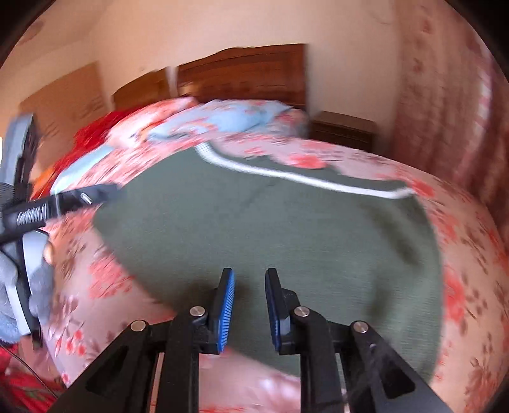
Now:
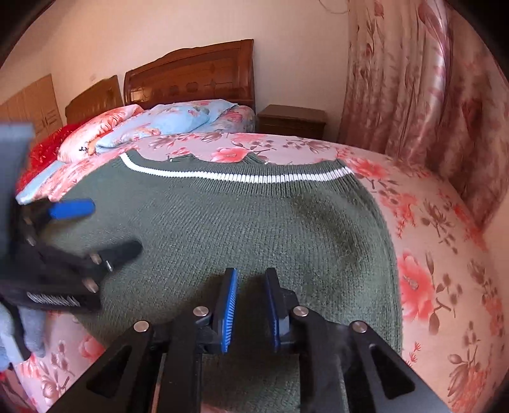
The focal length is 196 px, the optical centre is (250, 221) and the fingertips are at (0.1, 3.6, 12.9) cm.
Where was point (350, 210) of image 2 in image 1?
[409, 226]
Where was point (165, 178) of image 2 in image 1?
[245, 174]
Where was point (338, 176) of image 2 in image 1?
[404, 196]
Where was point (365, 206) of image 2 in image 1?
[422, 225]
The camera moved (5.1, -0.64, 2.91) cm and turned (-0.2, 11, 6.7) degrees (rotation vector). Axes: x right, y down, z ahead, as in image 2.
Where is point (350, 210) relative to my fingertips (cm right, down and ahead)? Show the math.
In image 1: (409, 226)
Lens distortion: too large to triangulate
Depth by eye ≈ 15.6 cm
Right of the camera ≈ 8.8 cm
Down from the camera ≈ -1.0 cm
Offset = (right, down, depth) - fingertips = (8.8, -1.0, 15.6) - (0.1, 3.6, 12.9) = (8.7, -4.6, 2.7) cm
Between the fingers? no
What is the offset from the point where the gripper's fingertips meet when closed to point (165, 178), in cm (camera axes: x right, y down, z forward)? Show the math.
In image 1: (245, 174)
Lens distortion: too large to triangulate
Depth by eye ≈ 23.2 cm
Right of the camera ≈ -10.9 cm
Down from the camera ≈ -5.5 cm
Offset = (right, down, depth) - fingertips = (-10.9, -5.5, 23.2) - (0.1, 3.6, 12.9) = (-11.0, -9.1, 10.3) cm
Between the fingers? no
